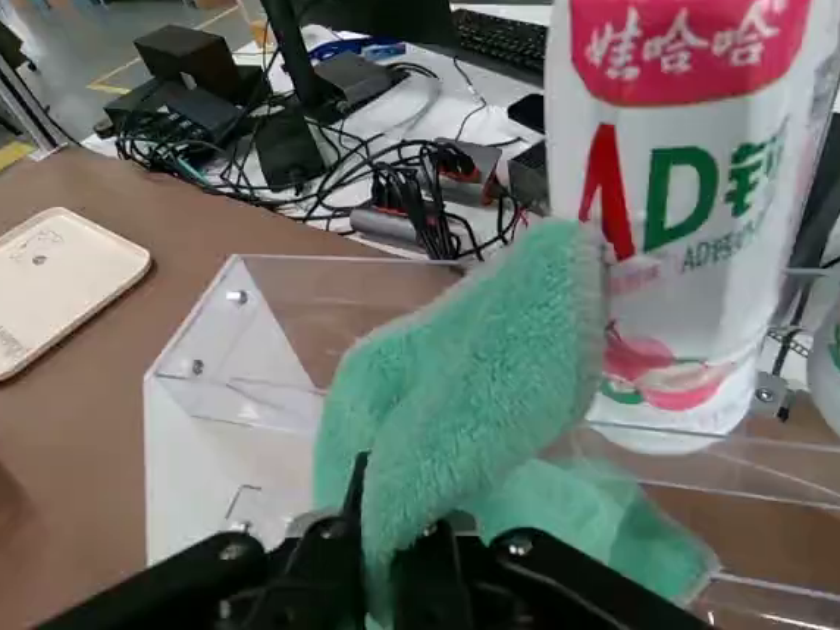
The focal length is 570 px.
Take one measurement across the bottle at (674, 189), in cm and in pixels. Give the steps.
Physical size ~ 6.0 cm
Edges: (549, 189), (805, 189)
Size in the image = 805 - 549 = 256 px
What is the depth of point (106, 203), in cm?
83.9
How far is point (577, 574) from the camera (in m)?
0.093
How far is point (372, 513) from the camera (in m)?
0.113
